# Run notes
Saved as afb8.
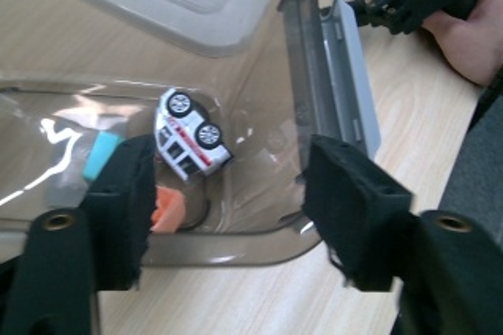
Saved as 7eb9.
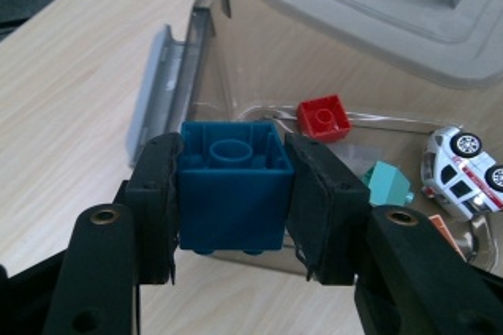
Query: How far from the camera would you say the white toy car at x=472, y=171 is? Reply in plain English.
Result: Depth: 22.3 cm.
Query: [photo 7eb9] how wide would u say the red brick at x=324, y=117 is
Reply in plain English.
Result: Roughly 3.5 cm.
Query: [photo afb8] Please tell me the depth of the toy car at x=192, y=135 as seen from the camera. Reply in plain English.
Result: Around 21.9 cm.
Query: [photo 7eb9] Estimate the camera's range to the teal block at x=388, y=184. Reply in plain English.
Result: Its depth is about 23.4 cm.
